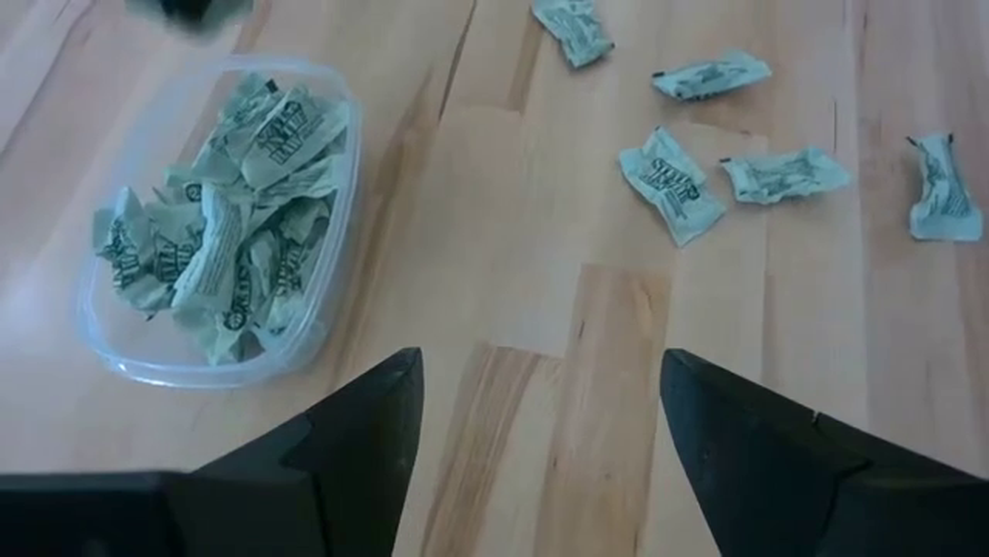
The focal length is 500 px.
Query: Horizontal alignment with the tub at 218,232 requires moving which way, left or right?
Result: left
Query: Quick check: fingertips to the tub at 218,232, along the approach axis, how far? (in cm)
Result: 8.8
